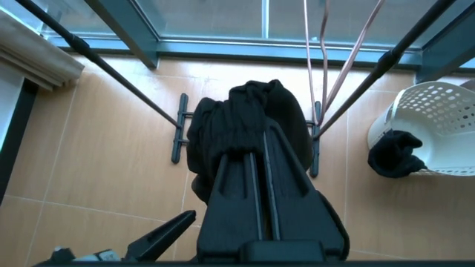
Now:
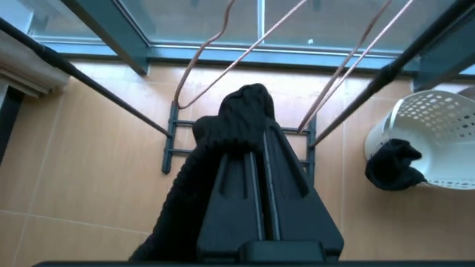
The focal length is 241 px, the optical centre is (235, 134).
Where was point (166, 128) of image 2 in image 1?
[176, 119]
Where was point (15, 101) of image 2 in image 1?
[30, 93]
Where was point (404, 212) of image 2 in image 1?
[406, 200]
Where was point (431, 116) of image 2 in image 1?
[432, 107]
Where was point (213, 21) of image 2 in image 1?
[221, 15]
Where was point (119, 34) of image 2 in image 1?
[132, 28]
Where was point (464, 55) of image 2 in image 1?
[464, 47]
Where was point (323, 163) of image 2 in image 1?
[327, 153]
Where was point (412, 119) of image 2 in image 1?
[414, 111]
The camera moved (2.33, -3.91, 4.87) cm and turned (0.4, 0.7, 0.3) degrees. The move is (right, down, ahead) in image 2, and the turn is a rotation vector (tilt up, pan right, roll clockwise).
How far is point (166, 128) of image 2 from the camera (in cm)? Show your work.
Match in image 1: (176, 119)
Lens distortion: small
Without the rotation = (176, 119) rotated by (-0.4, -0.7, -0.3) degrees = (173, 121)
Parallax in x = 173 − 166 = 7 px, too small to triangulate
Depth by eye ≈ 135.6 cm
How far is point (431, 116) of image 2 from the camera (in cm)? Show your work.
Match in image 1: (432, 107)
Lens distortion: small
Without the rotation = (432, 107) rotated by (-0.4, -0.7, -0.3) degrees = (427, 108)
Parallax in y = 108 − 116 = -8 px, too small to triangulate
Depth by eye ≈ 109.1 cm
